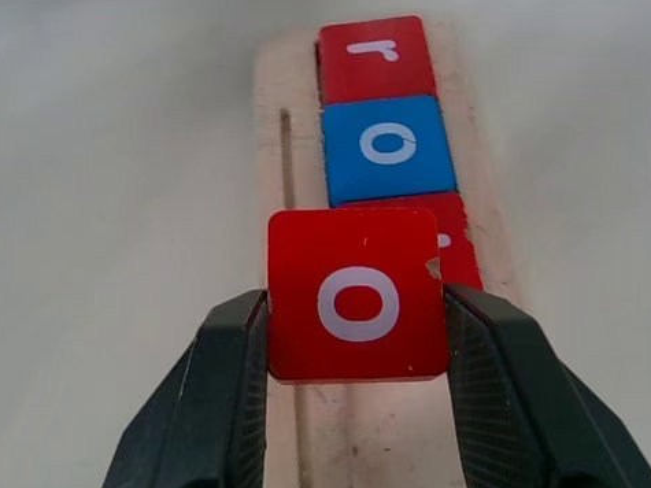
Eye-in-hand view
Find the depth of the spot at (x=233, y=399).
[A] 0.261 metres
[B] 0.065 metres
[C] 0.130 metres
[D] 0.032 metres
[B]
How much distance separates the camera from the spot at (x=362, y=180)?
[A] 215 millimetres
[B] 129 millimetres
[B]
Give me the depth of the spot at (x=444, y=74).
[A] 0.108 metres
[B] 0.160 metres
[B]
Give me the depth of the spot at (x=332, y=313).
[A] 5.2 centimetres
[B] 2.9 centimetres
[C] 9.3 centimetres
[C]
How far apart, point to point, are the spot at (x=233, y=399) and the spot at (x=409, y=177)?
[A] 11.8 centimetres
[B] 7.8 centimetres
[B]
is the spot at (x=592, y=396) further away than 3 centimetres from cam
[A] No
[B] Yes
[B]
